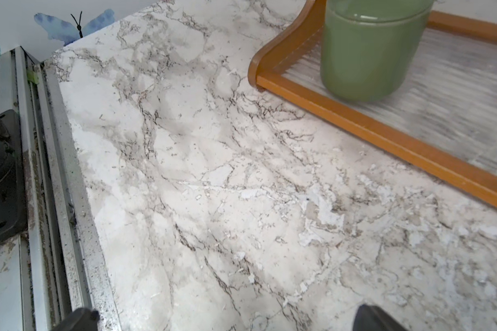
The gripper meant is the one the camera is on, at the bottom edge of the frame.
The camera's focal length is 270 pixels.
**Question:** I need the distance from the fingertips to the green canister located at (x=379, y=4). (in millimeters)
**Answer:** 215 mm

